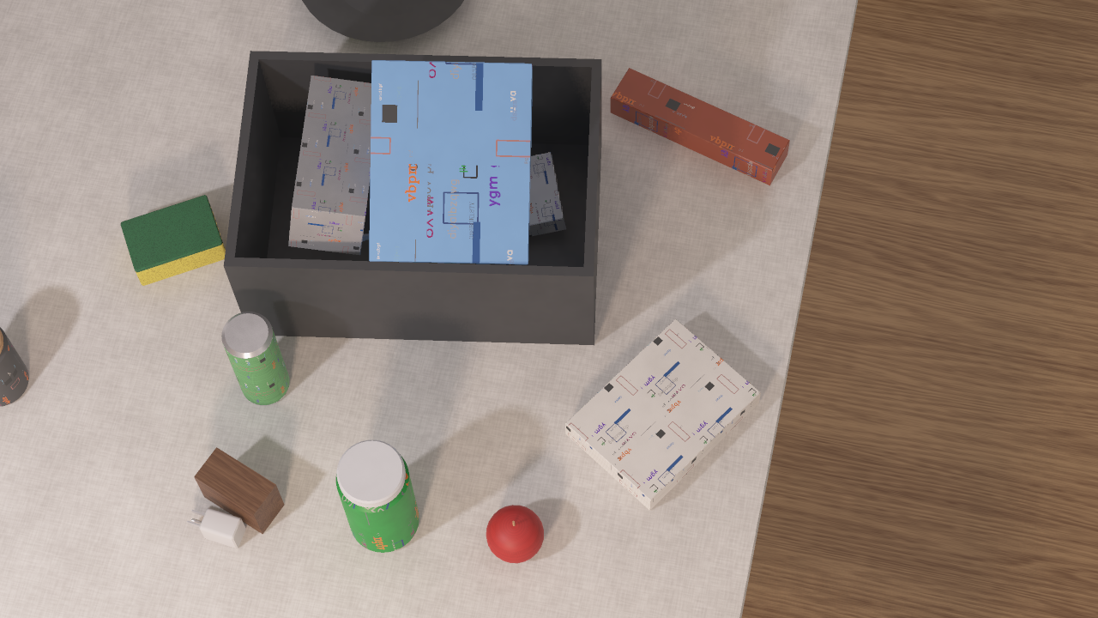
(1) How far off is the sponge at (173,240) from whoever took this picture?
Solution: 2.26m
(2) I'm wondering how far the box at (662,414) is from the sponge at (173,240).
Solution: 0.57m
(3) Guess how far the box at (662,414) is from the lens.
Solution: 2.17m
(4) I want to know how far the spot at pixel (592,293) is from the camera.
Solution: 2.12m
